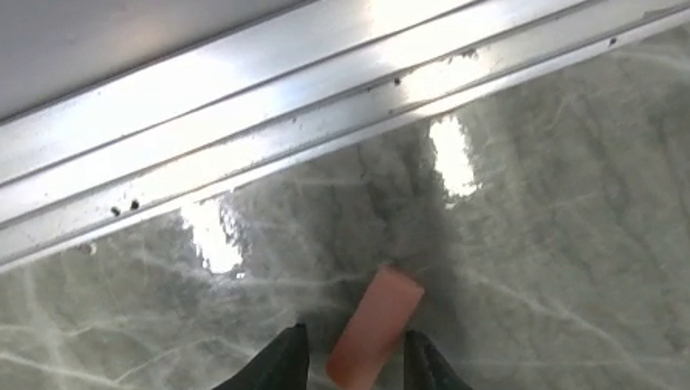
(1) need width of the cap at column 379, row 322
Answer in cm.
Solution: 1.3 cm
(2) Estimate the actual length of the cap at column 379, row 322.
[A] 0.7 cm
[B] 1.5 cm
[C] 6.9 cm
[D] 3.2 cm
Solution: [D]
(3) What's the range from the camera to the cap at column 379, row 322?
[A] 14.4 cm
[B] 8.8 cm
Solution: [A]
